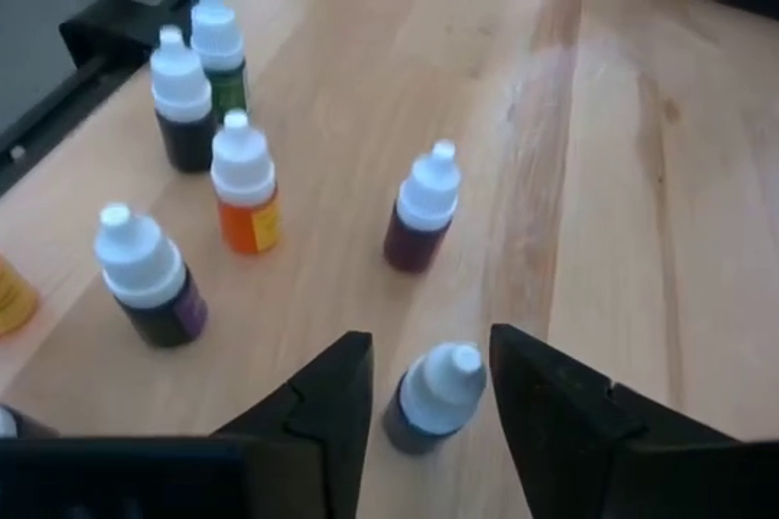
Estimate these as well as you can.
1. Tallying items from right to left across the image, does the white cap at (445, 382) get tallied before the small white-capped bottle at (243, 160)?
[1] yes [2] no
1
2. Which appears later when sweeping across the photo from right to left, the white cap at (445, 382) or the small white-capped bottle at (243, 160)?
[1] the white cap [2] the small white-capped bottle
2
3. After mirroring the image left-to-right, which would appear higher, the white cap at (445, 382) or the small white-capped bottle at (243, 160)?
[1] the white cap [2] the small white-capped bottle
2
